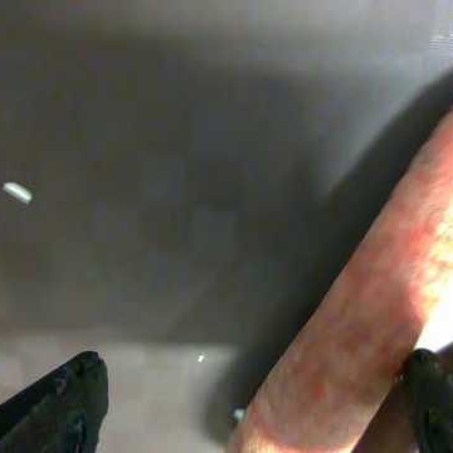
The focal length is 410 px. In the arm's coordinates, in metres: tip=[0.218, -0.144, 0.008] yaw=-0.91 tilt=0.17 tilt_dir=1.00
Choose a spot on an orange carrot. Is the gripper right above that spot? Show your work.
Orange carrot: pixel (327, 384)
Spot straight below the gripper: (251, 330)
Gap right in the picture ≈ 0.018 m
Gap up in the picture ≈ 0.000 m
Picture right, in the arm's axes = (cos(yaw), sin(yaw)) = (cos(-0.91), sin(-0.91)) = (0.614, -0.790)
Picture up, in the arm's axes = (-sin(yaw), cos(yaw)) = (0.790, 0.614)
Move = gap right × picture right + gap up × picture up = 0.018 × (0.614, -0.790) + 0.000 × (0.790, 0.614) = (0.011, -0.014) m
New position = tip + move = (0.218, -0.144) + (0.011, -0.014) = (0.229, -0.158) m
Length of the move = √(0.011² + (-0.014)²) = 0.018 m
Lined up (within 0.02 m)? 0.018 < 0.02, so yes
